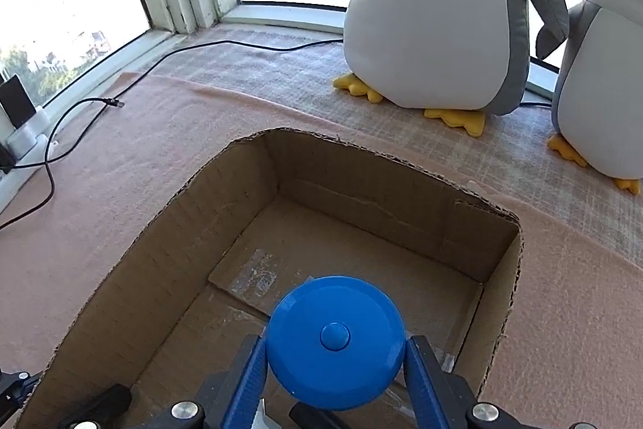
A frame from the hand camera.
Operator: Is the round blue tape measure's width under 3.6 inches? Return JSON.
Robot: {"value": true}
Operator: For this image, determine the depth of the round blue tape measure. (Unit: inches) Return JSON.
Robot: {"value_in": 4.5}
